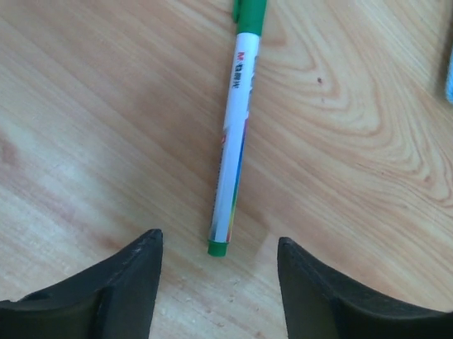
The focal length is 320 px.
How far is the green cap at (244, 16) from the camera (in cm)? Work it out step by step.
Physical size ≈ 1.3 cm
Opposite edges: (233, 15), (263, 18)
Size in the image = √((263 - 233)² + (18 - 15)²) = 30 px
Depth = focal length × physical size / size in the image = 320 × 1.3 / 30 = 13.9 cm
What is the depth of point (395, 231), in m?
0.183
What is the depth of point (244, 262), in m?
0.165
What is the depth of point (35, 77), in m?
0.130
